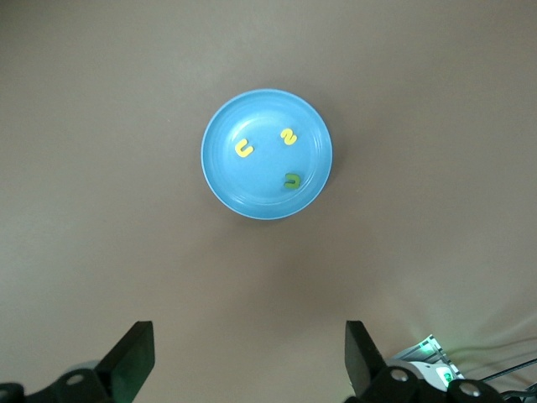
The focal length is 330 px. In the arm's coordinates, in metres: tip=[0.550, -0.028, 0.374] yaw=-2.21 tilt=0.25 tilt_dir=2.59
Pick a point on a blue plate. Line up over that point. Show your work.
Blue plate: at (267, 146)
Where the gripper would land: (258, 167)
Gap right in the image ≈ 0.015 m
Gap up in the image ≈ 0.032 m
Image right, in the arm's axes = (cos(yaw), sin(yaw)) = (cos(-2.21), sin(-2.21)) = (-0.597, -0.803)
Image up, in the arm's axes = (-sin(yaw), cos(yaw)) = (0.803, -0.597)
Move = gap right * image right + gap up * image up = 0.015 * (-0.597, -0.803) + 0.032 * (0.803, -0.597) = (0.017, -0.031) m
New position = tip + move = (0.550, -0.028) + (0.017, -0.031) = (0.567, -0.059) m
Length of the move = sqrt(0.017^2 + (-0.031)^2) = 0.035 m
Lined up already (within 0.02 m)? 0.035 >= 0.02, so no
